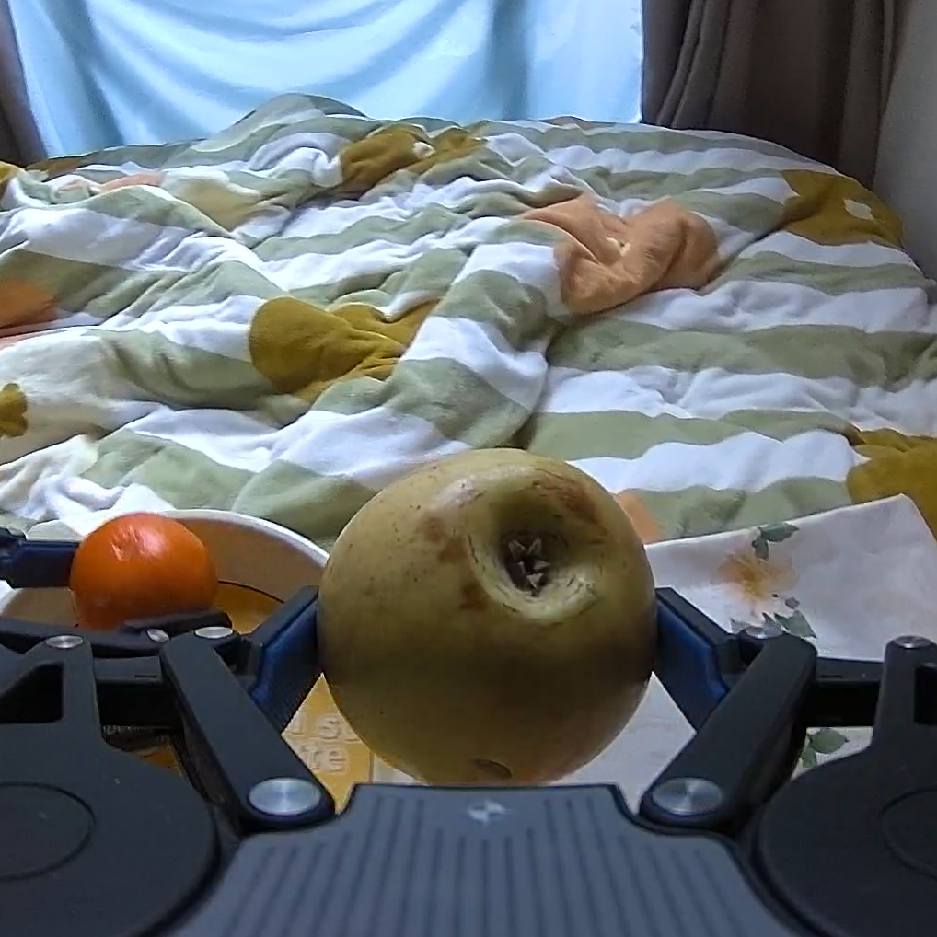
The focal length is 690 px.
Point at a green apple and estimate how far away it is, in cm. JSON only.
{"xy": [486, 631], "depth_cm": 10.0}
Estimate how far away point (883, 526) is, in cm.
26.9
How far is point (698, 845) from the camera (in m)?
0.050
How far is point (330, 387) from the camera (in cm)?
57.3
